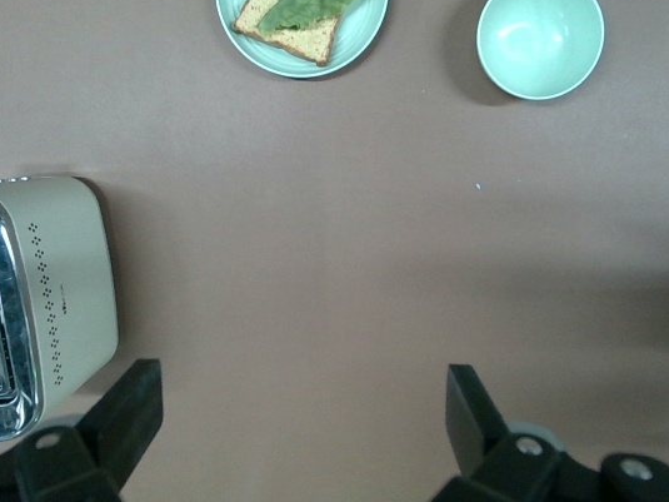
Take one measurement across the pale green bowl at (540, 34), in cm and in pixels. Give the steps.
Real span: about 13.4 cm
Opposite edges: (477, 35), (604, 35)
Span in pixels = 604 - 477 = 127 px
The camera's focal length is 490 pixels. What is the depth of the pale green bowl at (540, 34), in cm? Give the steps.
Distance from the camera = focal length * real span / span in pixels = 490 * 13.4 / 127 = 51.7 cm
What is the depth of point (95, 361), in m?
0.574
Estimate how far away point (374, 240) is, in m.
0.605
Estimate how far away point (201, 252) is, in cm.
61.7
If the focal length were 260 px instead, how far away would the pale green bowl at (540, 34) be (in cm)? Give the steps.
Distance from the camera = focal length * real span / span in pixels = 260 * 13.4 / 127 = 27.4 cm
